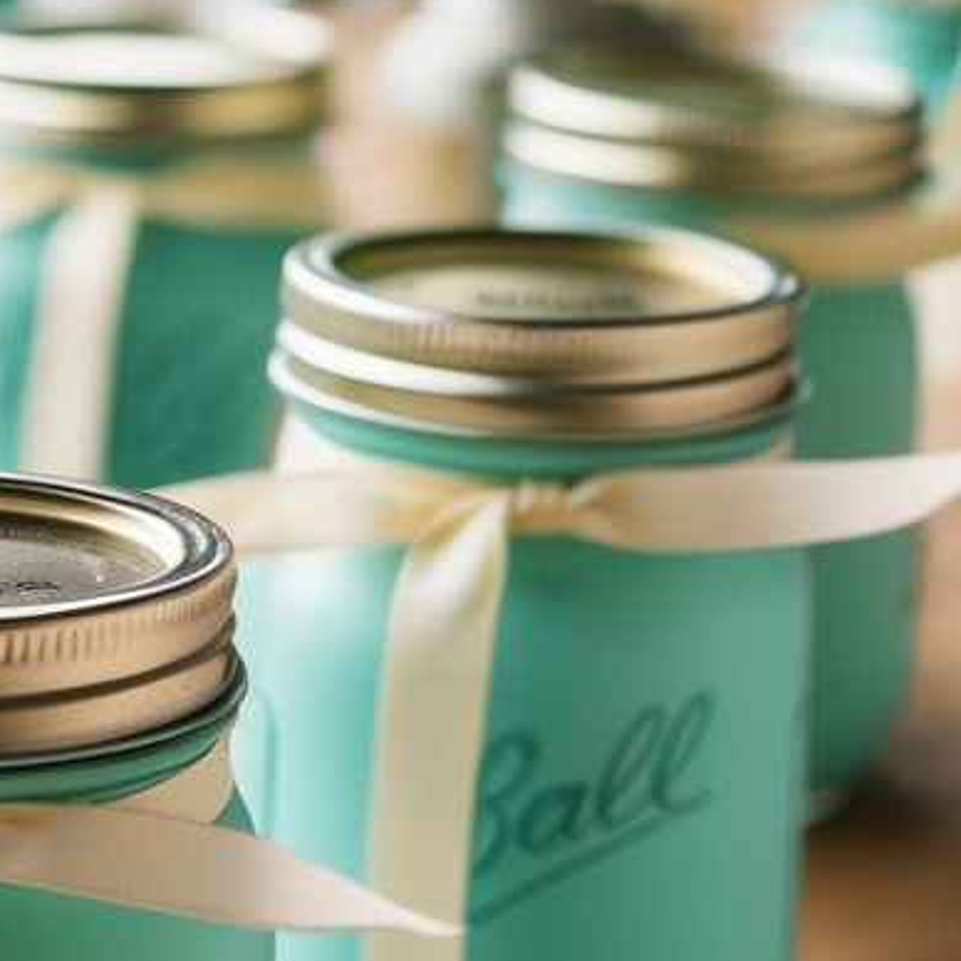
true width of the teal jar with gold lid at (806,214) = 0.06 metres.
